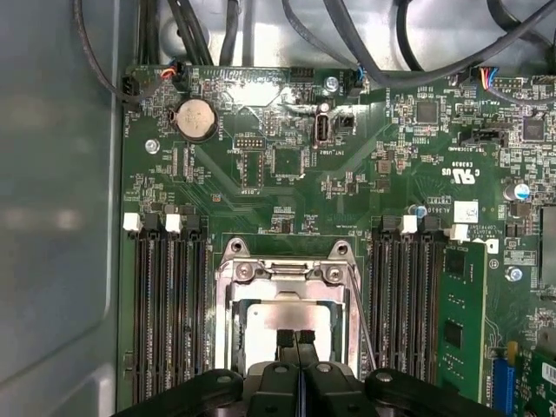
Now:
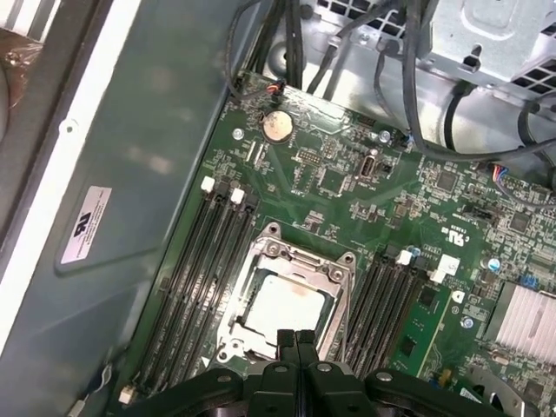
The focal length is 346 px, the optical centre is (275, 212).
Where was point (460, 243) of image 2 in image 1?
[471, 180]
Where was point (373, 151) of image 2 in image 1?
[323, 107]
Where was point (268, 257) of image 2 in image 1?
[241, 284]
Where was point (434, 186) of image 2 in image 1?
[414, 122]
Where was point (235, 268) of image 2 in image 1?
[208, 311]
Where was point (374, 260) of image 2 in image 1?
[374, 239]
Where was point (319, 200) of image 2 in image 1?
[280, 191]
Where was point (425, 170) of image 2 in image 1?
[396, 108]
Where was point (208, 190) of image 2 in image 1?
[136, 229]
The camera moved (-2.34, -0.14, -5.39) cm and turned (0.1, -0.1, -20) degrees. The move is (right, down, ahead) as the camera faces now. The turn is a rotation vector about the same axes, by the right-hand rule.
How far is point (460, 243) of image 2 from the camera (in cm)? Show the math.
Match in image 1: (471, 180)
Lens distortion: small
Without the rotation = (471, 180) rotated by (-0.1, 0.1, 20) degrees = (471, 250)
Shift in x = 471 - 460 = 11 px
Pixels from centre = 471 - 275 = 196 px
Depth = (focal length * move right - pixels from centre * move ahead) / shift = (346 * (-2.34) - 196 * (-5.39)) / 11 = (-809.64 - (-1056.44)) / 11 = 246.8 / 11 = 22.4 cm
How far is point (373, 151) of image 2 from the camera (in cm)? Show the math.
Match in image 1: (323, 107)
Lens distortion: small
Without the rotation = (323, 107) rotated by (-0.1, 0.1, 20) degrees = (356, 130)
Shift in y = 130 - 151 = -21 px
Pixels from centre = 130 - 212 = -82 px
Depth = (focal length * move down - pixels from centre * move ahead) / shift = (346 * (-0.14) - (-82) * (-5.39)) / (-21) = (-48.44 - 441.98) / (-21) = -490.42 / (-21) = 23.4 cm
